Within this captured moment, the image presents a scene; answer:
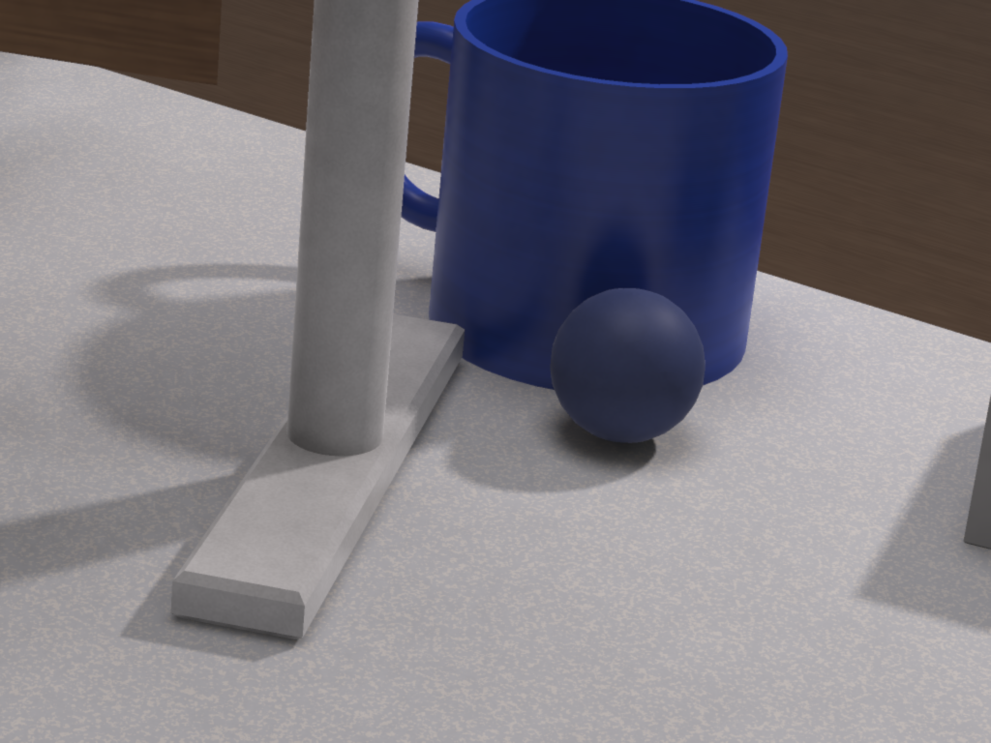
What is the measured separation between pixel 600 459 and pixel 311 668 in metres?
0.13

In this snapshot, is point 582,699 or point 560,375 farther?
point 560,375

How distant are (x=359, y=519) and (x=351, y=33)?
11.3 cm

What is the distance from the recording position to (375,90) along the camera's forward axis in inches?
23.17

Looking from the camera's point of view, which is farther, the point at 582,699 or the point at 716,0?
the point at 716,0

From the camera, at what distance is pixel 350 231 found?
23.71 inches

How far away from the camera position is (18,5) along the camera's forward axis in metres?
0.59

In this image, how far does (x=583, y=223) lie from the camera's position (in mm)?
680

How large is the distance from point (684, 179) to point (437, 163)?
265.5 cm

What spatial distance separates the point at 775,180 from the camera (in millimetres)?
3381

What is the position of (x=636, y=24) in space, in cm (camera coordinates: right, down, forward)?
(4.0, -10.0, 74.7)

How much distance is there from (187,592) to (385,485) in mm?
78

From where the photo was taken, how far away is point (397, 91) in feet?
1.94

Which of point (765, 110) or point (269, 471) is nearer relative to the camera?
point (269, 471)

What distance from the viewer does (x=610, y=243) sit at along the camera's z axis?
2.237ft

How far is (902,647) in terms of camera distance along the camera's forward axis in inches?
23.25

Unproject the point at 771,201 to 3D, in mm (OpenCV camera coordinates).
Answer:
(351, -216, 3306)

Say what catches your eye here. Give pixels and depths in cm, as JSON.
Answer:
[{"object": "ball", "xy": [627, 365], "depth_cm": 65.1}]
